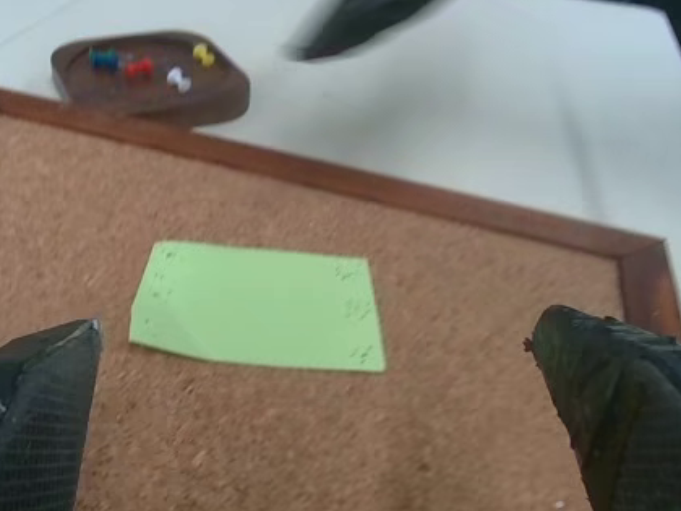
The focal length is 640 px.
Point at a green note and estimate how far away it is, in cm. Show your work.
Position in the image: (229, 304)
Endpoints: (136, 294), (377, 318)
Span in pixels = sqrt((377 - 136)**2 + (318 - 294)**2) = 242 px
True span ~ 7.6 cm
Depth = focal length * true span / span in pixels = 640 * 7.6 / 242 = 20.1 cm
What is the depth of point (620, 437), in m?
0.078
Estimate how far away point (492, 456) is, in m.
0.165
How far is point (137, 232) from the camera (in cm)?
22.5
